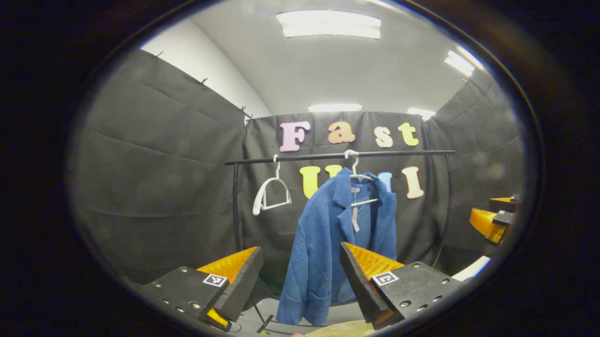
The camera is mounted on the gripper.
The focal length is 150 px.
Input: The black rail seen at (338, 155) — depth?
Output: 52.5 cm
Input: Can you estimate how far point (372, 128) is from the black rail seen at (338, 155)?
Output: 93.1 cm
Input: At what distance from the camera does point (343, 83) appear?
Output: 225.3 cm
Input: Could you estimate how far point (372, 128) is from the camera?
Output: 120.3 cm
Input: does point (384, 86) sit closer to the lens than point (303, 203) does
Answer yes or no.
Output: no
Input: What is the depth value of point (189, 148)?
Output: 81.8 cm
